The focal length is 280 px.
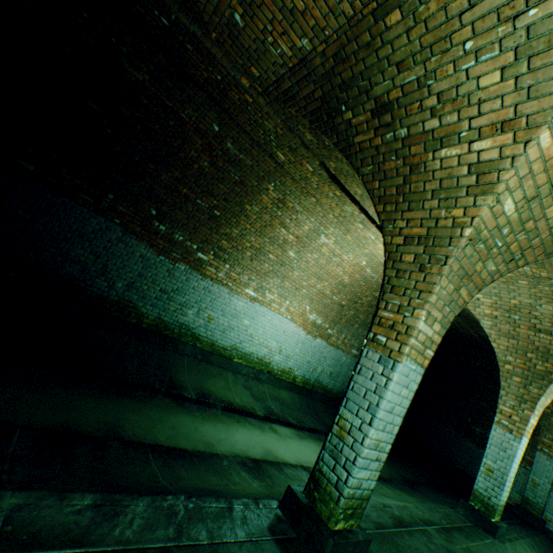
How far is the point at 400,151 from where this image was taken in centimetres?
294

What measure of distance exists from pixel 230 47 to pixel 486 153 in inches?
126

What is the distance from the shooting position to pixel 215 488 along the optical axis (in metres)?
2.89

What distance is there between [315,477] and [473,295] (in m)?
2.50

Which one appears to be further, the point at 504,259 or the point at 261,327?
the point at 261,327

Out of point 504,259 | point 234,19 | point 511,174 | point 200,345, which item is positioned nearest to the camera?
point 511,174

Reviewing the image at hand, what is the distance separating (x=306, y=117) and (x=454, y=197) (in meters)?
2.19

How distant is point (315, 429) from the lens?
736 cm

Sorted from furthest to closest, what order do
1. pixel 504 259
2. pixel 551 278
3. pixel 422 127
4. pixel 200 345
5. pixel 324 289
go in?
pixel 324 289
pixel 200 345
pixel 551 278
pixel 504 259
pixel 422 127

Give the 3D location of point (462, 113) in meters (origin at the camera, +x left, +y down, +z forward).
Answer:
(-1.61, -1.41, 2.39)

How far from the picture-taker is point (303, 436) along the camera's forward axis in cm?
668

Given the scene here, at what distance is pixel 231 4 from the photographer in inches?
116

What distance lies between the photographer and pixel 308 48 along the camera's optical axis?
301cm

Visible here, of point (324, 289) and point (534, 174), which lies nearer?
point (534, 174)

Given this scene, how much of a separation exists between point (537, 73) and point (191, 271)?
603cm

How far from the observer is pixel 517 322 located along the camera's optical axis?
558cm

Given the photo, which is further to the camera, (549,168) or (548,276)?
(548,276)

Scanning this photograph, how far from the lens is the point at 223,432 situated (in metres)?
4.82

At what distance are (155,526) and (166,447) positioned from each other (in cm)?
166

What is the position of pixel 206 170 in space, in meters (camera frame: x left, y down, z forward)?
(1.44, -2.17, 5.67)

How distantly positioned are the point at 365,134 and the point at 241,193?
3.43 m

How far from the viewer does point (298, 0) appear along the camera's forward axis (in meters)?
2.62

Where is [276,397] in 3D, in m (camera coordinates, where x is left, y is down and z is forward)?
(0.01, 3.37, 7.67)
